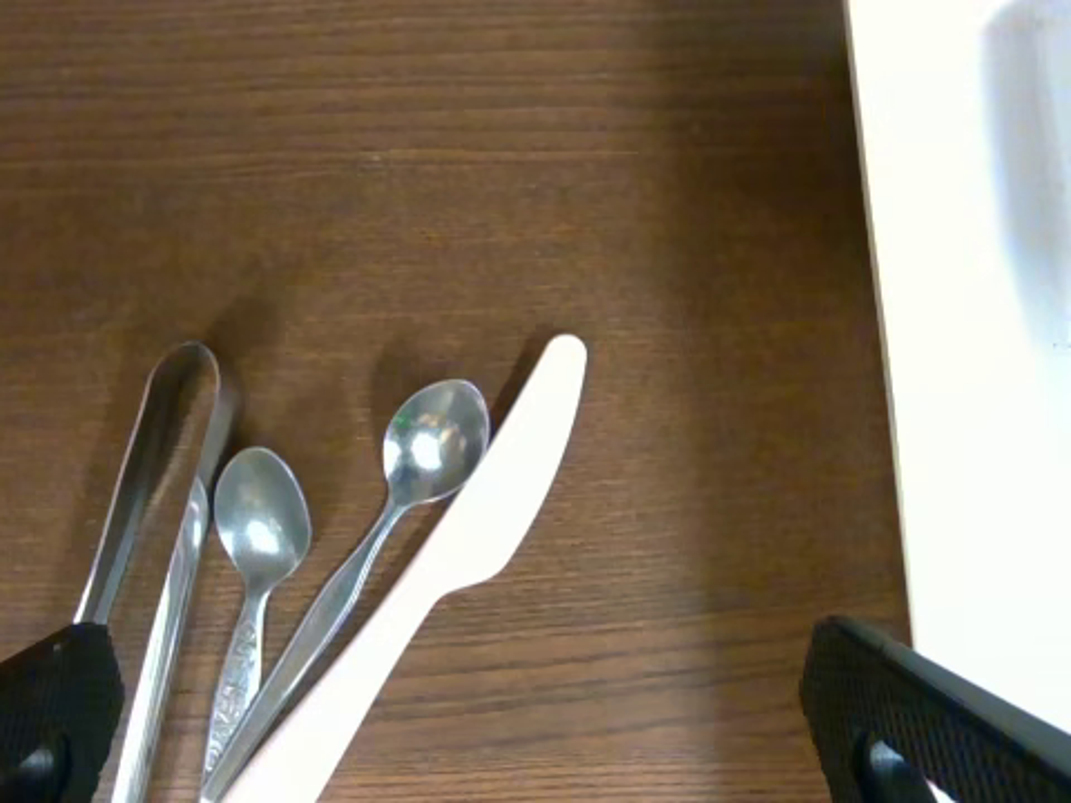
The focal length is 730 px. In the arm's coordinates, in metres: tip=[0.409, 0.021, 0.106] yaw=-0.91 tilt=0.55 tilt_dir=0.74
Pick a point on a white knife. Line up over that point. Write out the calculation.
White knife: pixel (471, 545)
Spot straight below the gripper: (480, 559)
Gap right in the picture ≈ -0.002 m
Gap up in the picture ≈ 0.004 m
Picture right, in the arm's axes = (cos(yaw), sin(yaw)) = (cos(-0.91), sin(-0.91)) = (0.614, -0.790)
Picture up, in the arm's axes = (-sin(yaw), cos(yaw)) = (0.790, 0.614)
Move = gap right × picture right + gap up × picture up = -0.002 × (0.614, -0.790) + 0.004 × (0.790, 0.614) = (0.002, 0.004) m
Target = tip + move = (0.409, 0.021) + (0.002, 0.004) = (0.411, 0.025) m
Length of the move = √(0.002² + 0.004²) = 0.004 m
Already lined up (within 0.02 m)? 0.004 < 0.02, so yes
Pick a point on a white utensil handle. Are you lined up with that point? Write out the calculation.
White utensil handle: pixel (288, 770)
Spot straight below the gripper: (480, 559)
Gap right in the picture ≈ -0.052 m
Gap up in the picture ≈ -0.059 m
Picture right, in the arm's axes = (cos(yaw), sin(yaw)) = (cos(-0.91), sin(-0.91)) = (0.614, -0.790)
Picture up, in the arm's axes = (-sin(yaw), cos(yaw)) = (0.790, 0.614)
Move = gap right × picture right + gap up × picture up = -0.052 × (0.614, -0.790) + (-0.059) × (0.790, 0.614) = (-0.079, 0.005) m
Target = tip + move = (0.409, 0.021) + (-0.079, 0.005) = (0.330, 0.026) m
Length of the move = √((-0.079)² + 0.005²) = 0.079 m
Lined up (within 0.02 m)? 0.079 ≥ 0.02, so no
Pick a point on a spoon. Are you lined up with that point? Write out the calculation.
Spoon: pixel (257, 505)
Spot straight below the gripper: (480, 559)
Gap right in the picture ≈ -0.059 m
Gap up in the picture ≈ 0.015 m
Picture right, in the arm's axes = (cos(yaw), sin(yaw)) = (cos(-0.91), sin(-0.91)) = (0.614, -0.790)
Picture up, in the arm's axes = (-sin(yaw), cos(yaw)) = (0.790, 0.614)
Move = gap right × picture right + gap up × picture up = -0.059 × (0.614, -0.790) + 0.015 × (0.790, 0.614) = (-0.024, 0.056) m
Target = tip + move = (0.409, 0.021) + (-0.024, 0.056) = (0.385, 0.077) m
Length of the move = √((-0.024)² + 0.056²) = 0.061 m
Lined up (within 0.02 m)? 0.061 ≥ 0.02, so no
